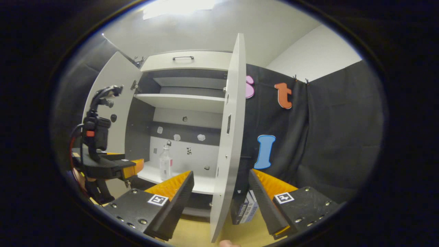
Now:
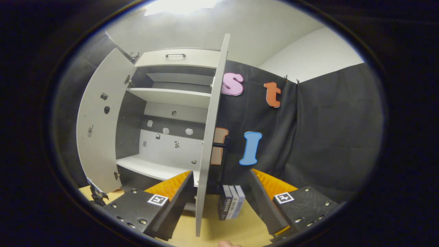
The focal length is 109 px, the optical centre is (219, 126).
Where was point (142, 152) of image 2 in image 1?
[152, 159]
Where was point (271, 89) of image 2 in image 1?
[282, 90]
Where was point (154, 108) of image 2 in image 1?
[164, 115]
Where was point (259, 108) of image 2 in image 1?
[271, 110]
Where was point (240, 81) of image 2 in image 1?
[251, 83]
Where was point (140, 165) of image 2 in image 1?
[150, 173]
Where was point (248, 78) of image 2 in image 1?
[258, 79]
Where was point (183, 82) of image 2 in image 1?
[192, 86]
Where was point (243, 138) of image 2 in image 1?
[257, 142]
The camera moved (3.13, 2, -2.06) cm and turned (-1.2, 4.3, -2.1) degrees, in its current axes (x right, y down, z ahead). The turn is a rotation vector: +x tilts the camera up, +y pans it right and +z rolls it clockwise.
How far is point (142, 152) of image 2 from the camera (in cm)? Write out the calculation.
Same point in image 1: (152, 159)
Lens distortion: too large to triangulate
Estimated depth ≈ 65.3 cm
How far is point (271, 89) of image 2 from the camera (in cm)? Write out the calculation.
Same point in image 1: (282, 90)
Lens distortion: too large to triangulate
Estimated depth ≈ 81.6 cm
